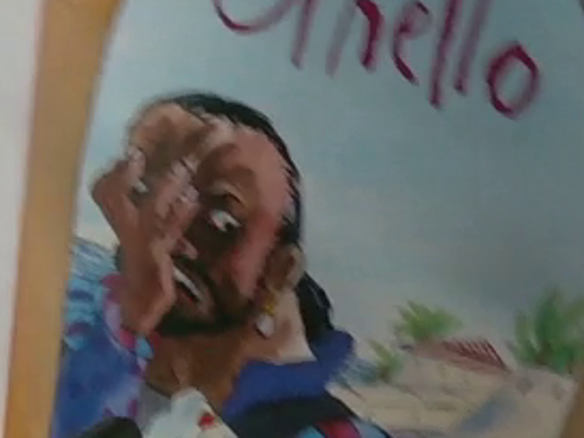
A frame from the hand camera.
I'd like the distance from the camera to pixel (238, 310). 16.6 centimetres or so.
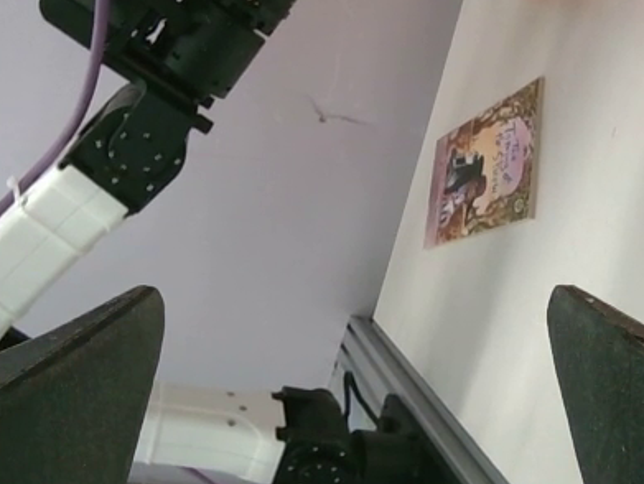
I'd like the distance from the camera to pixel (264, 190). 84.6 centimetres or so.
